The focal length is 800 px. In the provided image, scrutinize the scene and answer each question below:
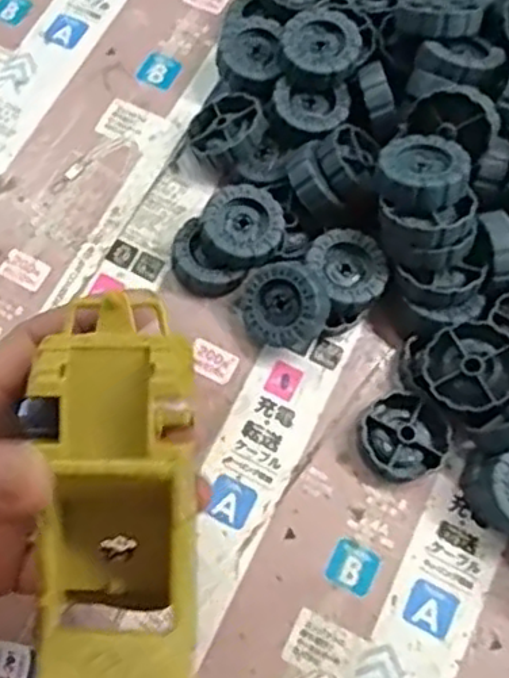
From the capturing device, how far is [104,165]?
1.346 feet

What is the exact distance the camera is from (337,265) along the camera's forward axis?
385 mm

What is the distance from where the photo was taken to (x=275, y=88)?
0.405 m

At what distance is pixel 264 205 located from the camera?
0.385m

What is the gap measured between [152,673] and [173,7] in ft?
1.157

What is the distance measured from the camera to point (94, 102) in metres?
0.424

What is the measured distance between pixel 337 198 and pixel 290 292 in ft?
0.170

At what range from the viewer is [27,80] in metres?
0.426

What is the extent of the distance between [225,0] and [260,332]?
0.201m

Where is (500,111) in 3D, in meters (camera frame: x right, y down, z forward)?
(0.108, -0.103, 0.391)

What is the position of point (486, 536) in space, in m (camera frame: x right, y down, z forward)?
(0.100, 0.088, 0.373)

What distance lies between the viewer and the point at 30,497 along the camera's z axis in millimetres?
225

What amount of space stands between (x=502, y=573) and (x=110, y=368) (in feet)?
0.699

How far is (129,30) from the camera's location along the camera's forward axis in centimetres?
44.2

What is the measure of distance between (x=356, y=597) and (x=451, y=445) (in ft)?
0.270

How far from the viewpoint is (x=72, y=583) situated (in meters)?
0.280

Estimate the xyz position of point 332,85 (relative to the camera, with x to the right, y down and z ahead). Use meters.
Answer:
(0.035, -0.123, 0.405)

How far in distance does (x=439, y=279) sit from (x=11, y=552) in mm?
223
